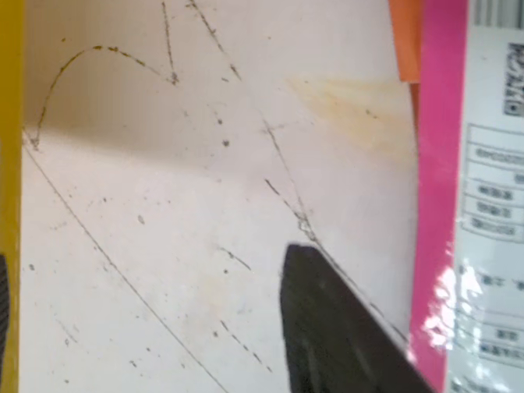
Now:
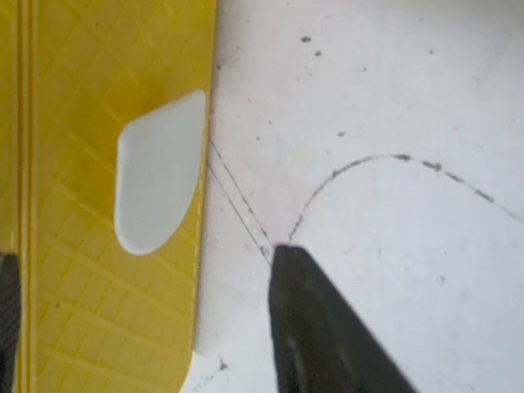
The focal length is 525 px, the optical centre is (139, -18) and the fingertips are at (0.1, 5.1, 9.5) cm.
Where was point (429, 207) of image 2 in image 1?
[114, 79]
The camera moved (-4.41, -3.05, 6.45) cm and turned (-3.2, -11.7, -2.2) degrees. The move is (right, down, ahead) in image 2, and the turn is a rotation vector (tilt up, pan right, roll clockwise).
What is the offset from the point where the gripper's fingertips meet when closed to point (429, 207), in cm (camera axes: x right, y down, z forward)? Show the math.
Same point in image 1: (114, 79)
Lens distortion: small
With the camera's turn undone = (114, 79) rotated by (3.2, 11.7, 2.2) degrees = (218, 51)
Disparity in x = 218 - 429 = -211 px
Pixels from centre = 218 - 139 = 79 px
Depth = (focal length × move right - pixels from centre × move ahead) / disparity = (525 × (-4.41) - 79 × 6.45) / (-211) = (-2315.25 - 509.55) / (-211) = -2824.8 / (-211) = 13.4 cm
Right of the camera ≈ 7.4 cm
Down from the camera ≈ 5.4 cm
From the fingertips = (right, down, depth) - fingertips = (7.4, 5.4, 13.4) - (0.1, 5.1, 9.5) = (7.3, 0.3, 3.9) cm
Between the fingers? no
